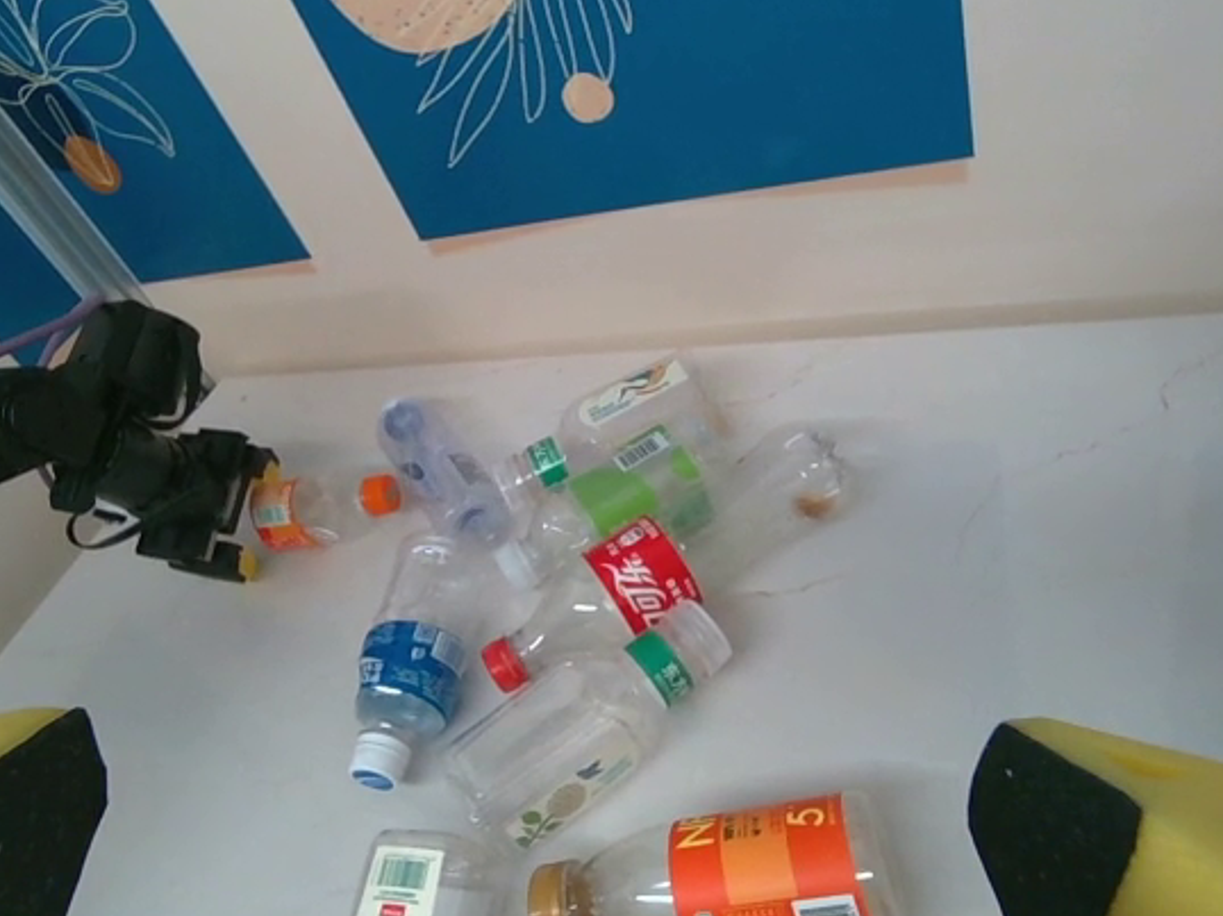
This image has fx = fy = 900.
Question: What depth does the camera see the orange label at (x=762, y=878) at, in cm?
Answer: 36.0 cm

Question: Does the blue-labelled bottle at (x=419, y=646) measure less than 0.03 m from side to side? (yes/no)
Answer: No

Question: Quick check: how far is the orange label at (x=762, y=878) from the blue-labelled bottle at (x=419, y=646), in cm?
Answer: 23.4 cm

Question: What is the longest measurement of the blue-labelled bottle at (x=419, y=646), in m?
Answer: 0.165 m

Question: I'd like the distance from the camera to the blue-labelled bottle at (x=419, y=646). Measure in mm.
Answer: 524 mm

